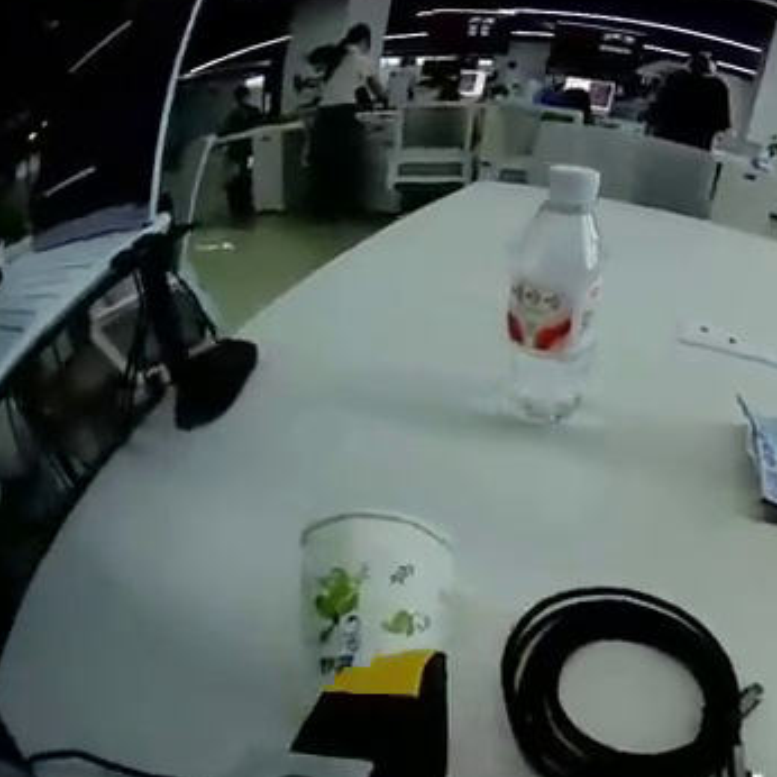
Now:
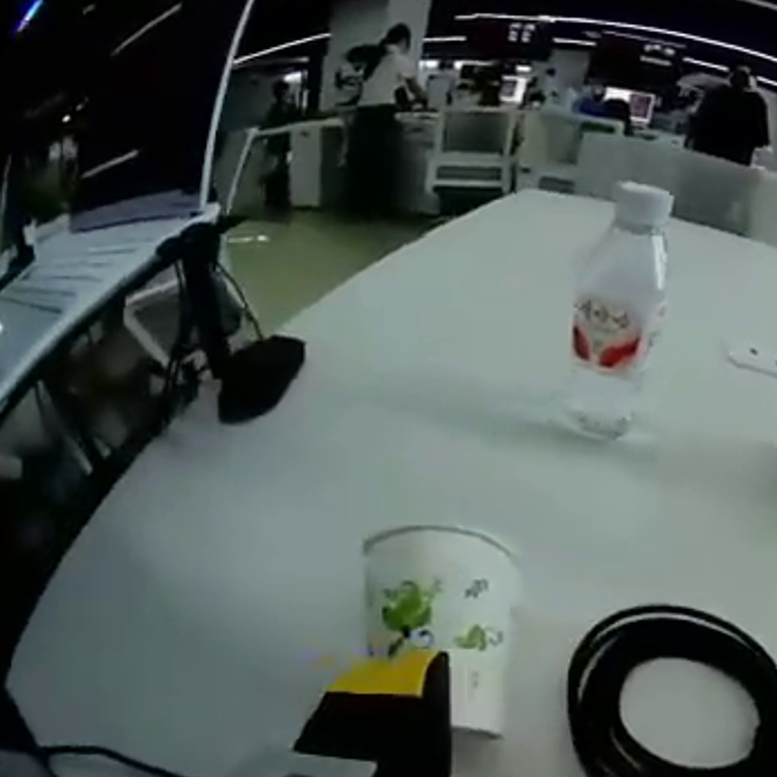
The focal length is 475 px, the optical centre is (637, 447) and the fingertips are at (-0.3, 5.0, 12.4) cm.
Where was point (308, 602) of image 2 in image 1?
[260, 599]
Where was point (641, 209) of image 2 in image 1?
[570, 190]
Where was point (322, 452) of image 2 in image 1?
[274, 452]
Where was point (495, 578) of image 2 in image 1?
[422, 563]
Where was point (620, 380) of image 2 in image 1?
[558, 362]
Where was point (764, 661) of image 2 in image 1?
[709, 642]
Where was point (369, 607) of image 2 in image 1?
[305, 597]
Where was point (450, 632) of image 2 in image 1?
[376, 617]
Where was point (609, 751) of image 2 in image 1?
[548, 737]
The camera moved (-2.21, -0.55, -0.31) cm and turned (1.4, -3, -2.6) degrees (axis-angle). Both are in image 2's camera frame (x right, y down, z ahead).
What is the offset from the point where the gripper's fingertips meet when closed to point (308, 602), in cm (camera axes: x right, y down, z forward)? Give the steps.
Match in image 1: (260, 599)
Lens distortion: too large to triangulate
Depth ≈ 19.4 cm
Right of the camera ≈ -17.1 cm
Down from the camera ≈ 8.1 cm
From the fingertips = (right, down, depth) - fingertips = (-17.1, 8.1, 19.4) - (-0.3, 5.0, 12.4) = (-16.8, 3.1, 7.0) cm
Is that point where the fingertips would close? no
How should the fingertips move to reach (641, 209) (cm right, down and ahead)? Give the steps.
Match in image 1: (570, 190)
Lens distortion: too large to triangulate
Depth ≈ 24.2 cm
Right of the camera ≈ 0.2 cm
Down from the camera ≈ -13.2 cm
From the fingertips = (right, down, depth) - fingertips = (0.2, -13.2, 24.2) - (-0.3, 5.0, 12.4) = (0.5, -18.2, 11.8) cm
Is that point where the fingertips would close? no
